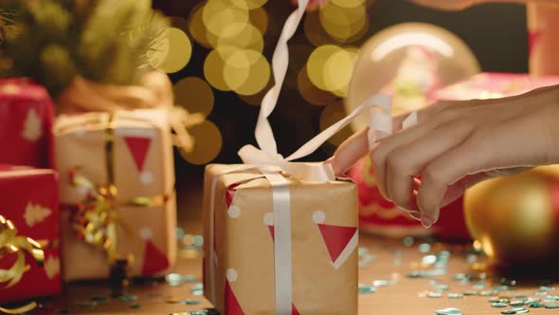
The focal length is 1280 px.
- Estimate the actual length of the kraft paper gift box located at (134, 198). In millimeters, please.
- I'd say 110 millimeters.
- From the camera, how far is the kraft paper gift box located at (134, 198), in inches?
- Roughly 34.3 inches from the viewpoint.
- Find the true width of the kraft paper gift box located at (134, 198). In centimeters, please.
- Roughly 7.6 centimeters.
